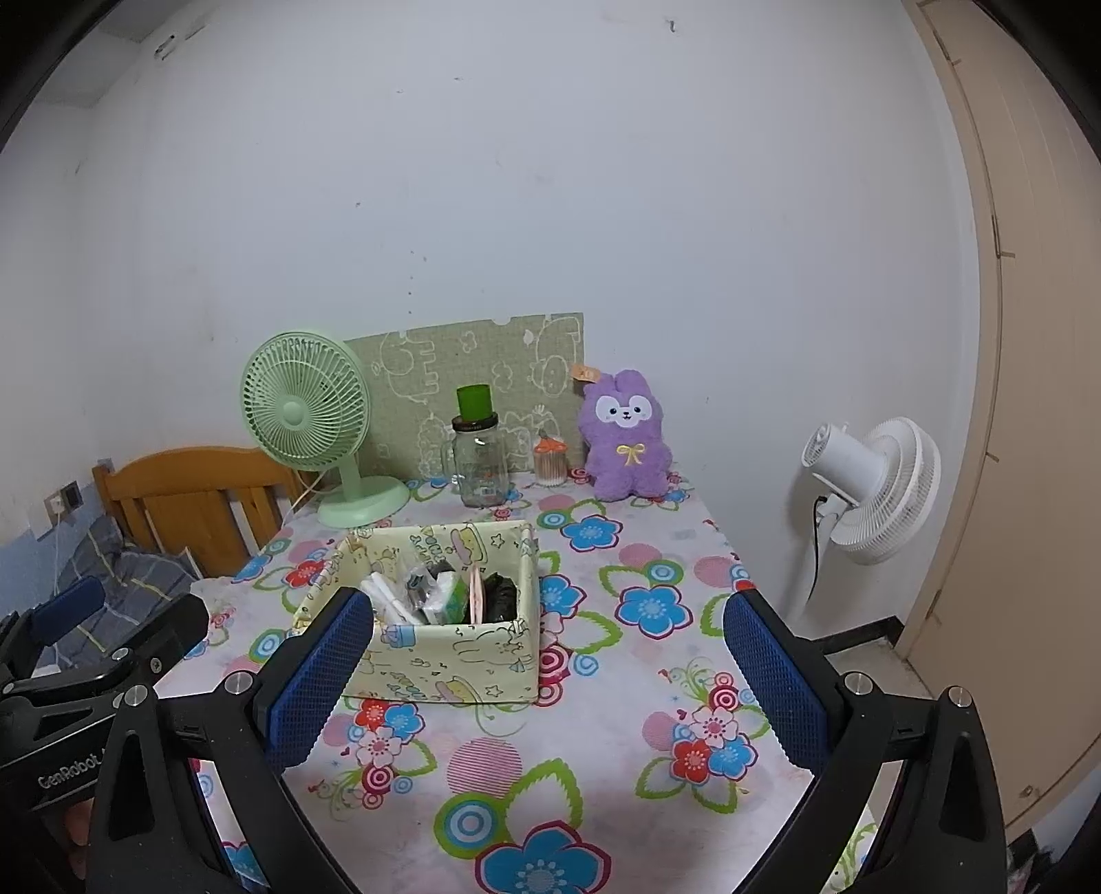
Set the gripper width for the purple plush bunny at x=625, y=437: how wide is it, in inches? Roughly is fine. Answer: 5 in
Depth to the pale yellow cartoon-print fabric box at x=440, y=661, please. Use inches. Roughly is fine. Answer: 12 in
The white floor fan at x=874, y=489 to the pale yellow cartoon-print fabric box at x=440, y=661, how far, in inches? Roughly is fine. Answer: 29 in
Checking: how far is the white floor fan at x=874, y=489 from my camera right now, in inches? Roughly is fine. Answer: 23 in
